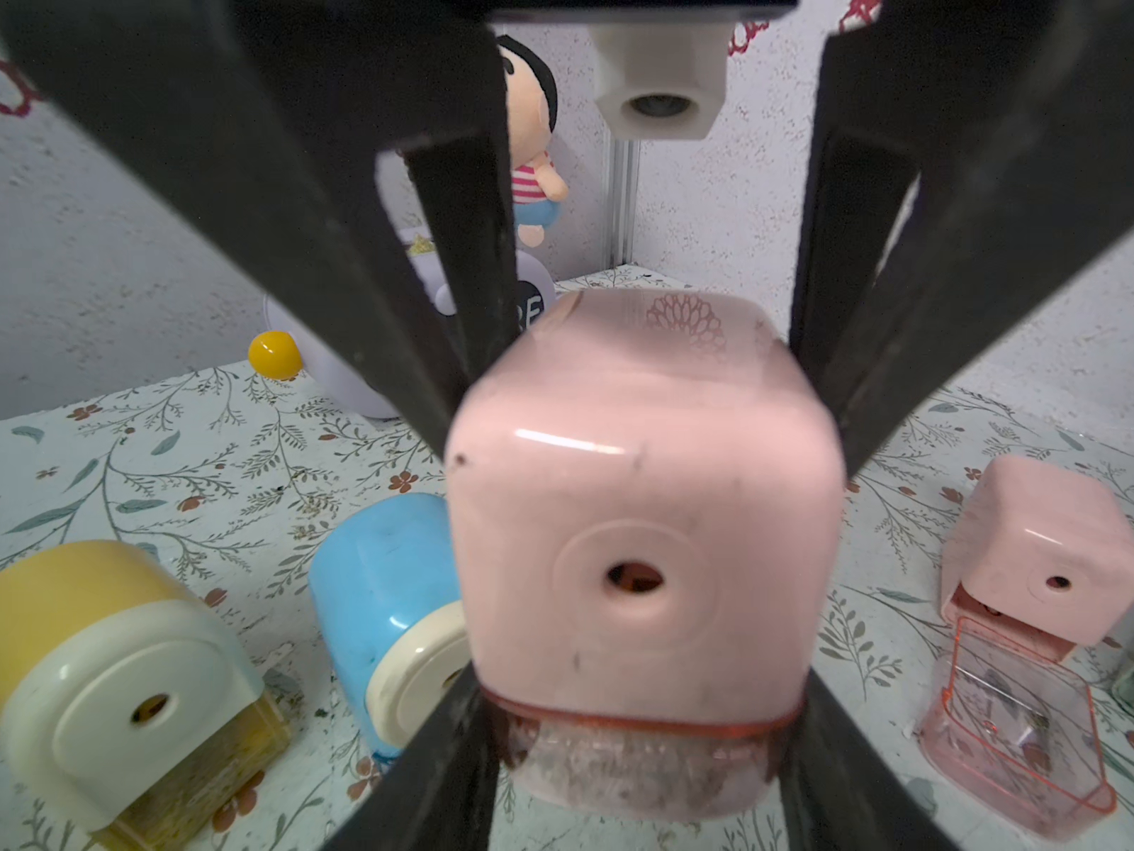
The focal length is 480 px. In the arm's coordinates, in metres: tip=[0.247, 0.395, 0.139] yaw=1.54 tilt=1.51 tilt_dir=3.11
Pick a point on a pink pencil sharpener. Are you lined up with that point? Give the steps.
Pink pencil sharpener: pixel (646, 456)
Going straight down, the gripper lands at: (641, 689)
Offset right in the picture ≈ -0.002 m
Offset up in the picture ≈ -0.010 m, ignoring height (the point only appears above the landing spot because of the viewpoint)
Picture right, in the arm's axes = (cos(yaw), sin(yaw)) = (cos(1.54), sin(1.54)) = (0.031, 1.000)
Picture up, in the arm's axes = (-sin(yaw), cos(yaw)) = (-1.000, 0.031)
Move = offset right · picture right + offset up · picture up = -0.002 · (0.031, 1.000) + (-0.010) · (-1.000, 0.031) = (0.010, -0.002) m
New position = tip + move = (0.247, 0.395) + (0.010, -0.002) = (0.257, 0.393) m
Length of the move = √(0.010² + (-0.002)²) = 0.010 m
Lined up (within 0.02 m)? 0.010 < 0.02, so yes
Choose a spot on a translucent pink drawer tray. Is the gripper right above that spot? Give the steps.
Translucent pink drawer tray: pixel (1010, 731)
Going straight down, the gripper lands at: (641, 689)
Offset right in the picture ≈ 0.172 m
Offset up in the picture ≈ 0.064 m, ignoring height (the point only appears below the landing spot because of the viewpoint)
Picture right, in the arm's axes = (cos(yaw), sin(yaw)) = (cos(1.54), sin(1.54)) = (0.031, 1.000)
Picture up, in the arm's axes = (-sin(yaw), cos(yaw)) = (-1.000, 0.031)
Move = offset right · picture right + offset up · picture up = 0.172 · (0.031, 1.000) + 0.064 · (-1.000, 0.031) = (-0.059, 0.174) m
New position = tip + move = (0.247, 0.395) + (-0.059, 0.174) = (0.188, 0.569) m
Length of the move = √((-0.059)² + 0.174²) = 0.184 m
Lined up (within 0.02 m)? 0.184 ≥ 0.02, so no
